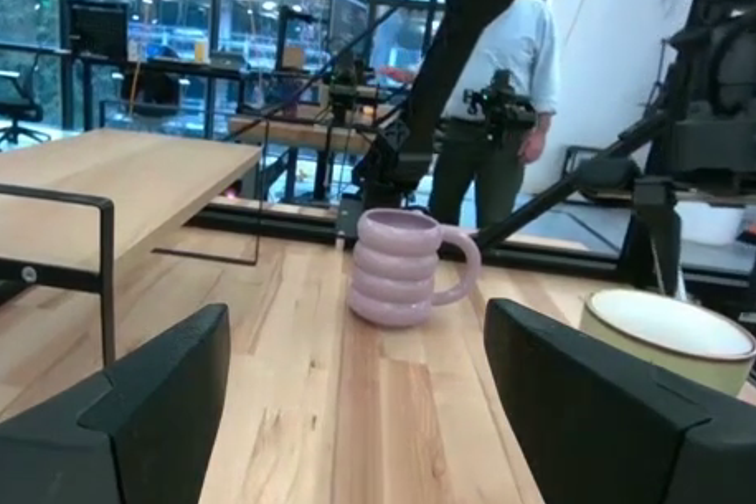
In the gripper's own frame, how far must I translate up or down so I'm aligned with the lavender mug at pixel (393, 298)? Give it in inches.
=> Down 7.4 inches
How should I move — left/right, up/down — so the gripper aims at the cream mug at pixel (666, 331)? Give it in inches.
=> Right 8.2 inches, down 4.4 inches
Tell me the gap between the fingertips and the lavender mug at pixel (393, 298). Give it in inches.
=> 17.1 inches
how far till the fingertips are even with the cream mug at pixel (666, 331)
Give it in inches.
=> 7.4 inches
